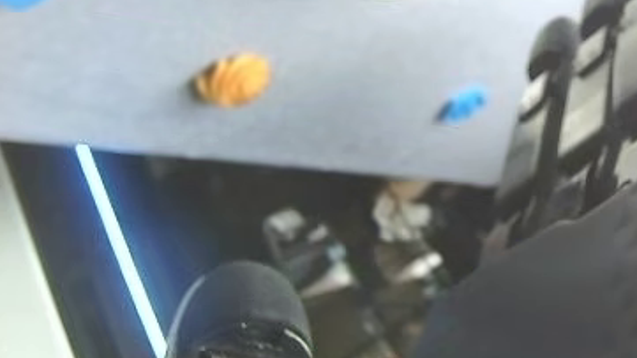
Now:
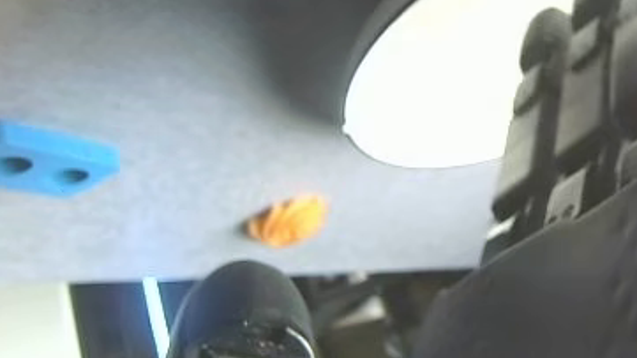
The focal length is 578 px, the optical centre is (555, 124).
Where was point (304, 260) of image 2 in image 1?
[256, 140]
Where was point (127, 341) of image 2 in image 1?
[90, 257]
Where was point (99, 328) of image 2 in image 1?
[59, 247]
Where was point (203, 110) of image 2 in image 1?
out of view
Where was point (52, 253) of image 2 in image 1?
[9, 95]
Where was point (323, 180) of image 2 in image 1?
[263, 33]
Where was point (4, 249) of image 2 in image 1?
out of view
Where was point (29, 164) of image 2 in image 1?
out of view
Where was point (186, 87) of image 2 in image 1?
out of view
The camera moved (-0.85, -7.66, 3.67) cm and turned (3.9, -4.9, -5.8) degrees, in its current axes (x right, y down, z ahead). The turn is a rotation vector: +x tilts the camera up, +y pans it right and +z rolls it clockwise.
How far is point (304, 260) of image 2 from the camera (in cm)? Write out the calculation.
Match in image 1: (256, 140)
Lens distortion: small
With the camera's turn undone = (256, 140) rotated by (-3.9, 4.9, 5.8) degrees = (313, 151)
Parallax in y = 151 − 260 = -109 px
Pixels from centre = 151 − 124 = 27 px
Depth = (focal length × move down − pixels from centre × move ahead) ÷ parallax = (578 × (-7.66) − 27 × 3.67) ÷ (-109) = (-4427.48 − 99.09) ÷ (-109) = -4526.57 ÷ (-109) = 41.5 cm
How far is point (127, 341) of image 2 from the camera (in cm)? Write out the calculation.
Match in image 1: (90, 257)
Lens distortion: small
With the camera's turn undone = (90, 257) rotated by (-3.9, 4.9, 5.8) degrees = (148, 246)
Parallax in y = 246 − 341 = -95 px
Pixels from centre = 246 − 124 = 122 px
Depth = (focal length × move down − pixels from centre × move ahead) ÷ parallax = (578 × (-7.66) − 122 × 3.67) ÷ (-95) = (-4427.48 − 447.74) ÷ (-95) = -4875.22 ÷ (-95) = 51.3 cm
